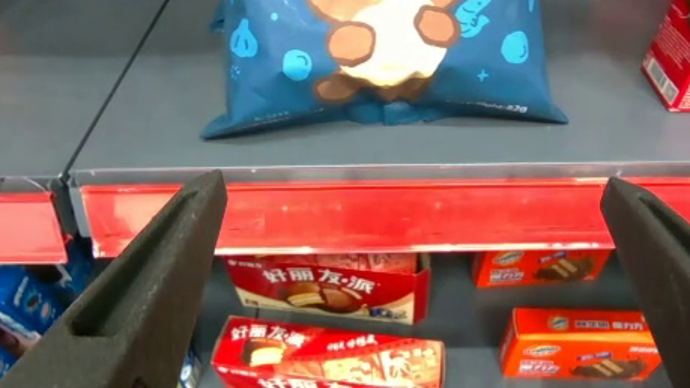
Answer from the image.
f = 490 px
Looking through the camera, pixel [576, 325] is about 52.1 centimeters away.
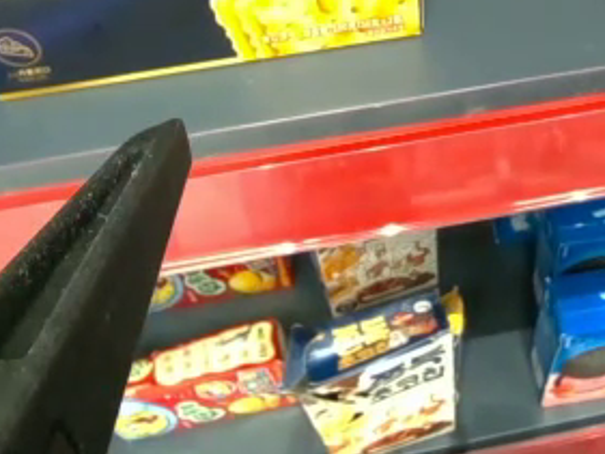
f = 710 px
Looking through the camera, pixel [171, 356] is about 57.4 centimeters away.
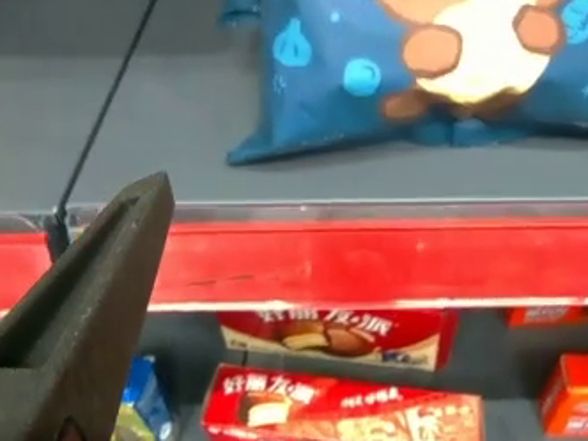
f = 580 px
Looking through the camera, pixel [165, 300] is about 26.2 centimeters away.
